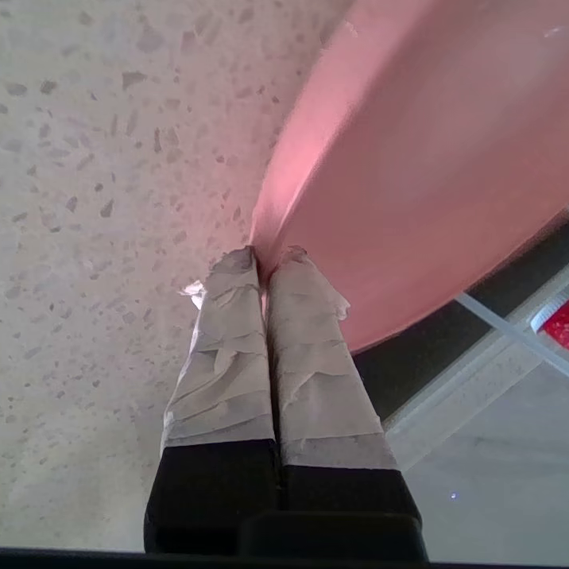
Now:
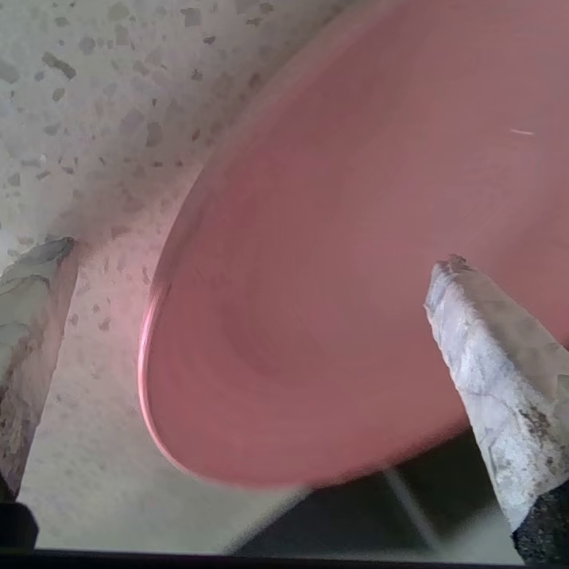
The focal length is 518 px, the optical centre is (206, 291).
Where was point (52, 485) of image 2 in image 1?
[39, 411]
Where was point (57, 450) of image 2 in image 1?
[46, 371]
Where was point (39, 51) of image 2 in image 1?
out of view
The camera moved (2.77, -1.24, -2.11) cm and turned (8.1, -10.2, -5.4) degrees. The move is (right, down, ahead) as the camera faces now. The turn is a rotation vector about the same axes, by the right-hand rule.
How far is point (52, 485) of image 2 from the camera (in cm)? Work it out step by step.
In image 1: (39, 411)
Lens distortion: small
Without the rotation = (39, 411) rotated by (-8.1, 10.2, 5.4) degrees = (118, 472)
Disparity in x = 118 - 52 = 66 px
Pixels from centre = 118 - 206 = -88 px
Depth = (focal length · move right - pixels from centre · move ahead) / disparity = (518 · 2.77 - (-88) · (-2.11)) / 66 = (1434.86 - 185.68) / 66 = 1249.18 / 66 = 18.9 cm
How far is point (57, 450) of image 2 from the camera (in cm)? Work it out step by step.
In image 1: (46, 371)
Lens distortion: small
Without the rotation = (46, 371) rotated by (-8.1, 10.2, 5.4) degrees = (129, 432)
Disparity in x = 129 - 57 = 72 px
Pixels from centre = 129 - 206 = -77 px
Depth = (focal length · move right - pixels from centre · move ahead) / disparity = (518 · 2.77 - (-77) · (-2.11)) / 72 = (1434.86 - 162.47) / 72 = 1272.39 / 72 = 17.7 cm
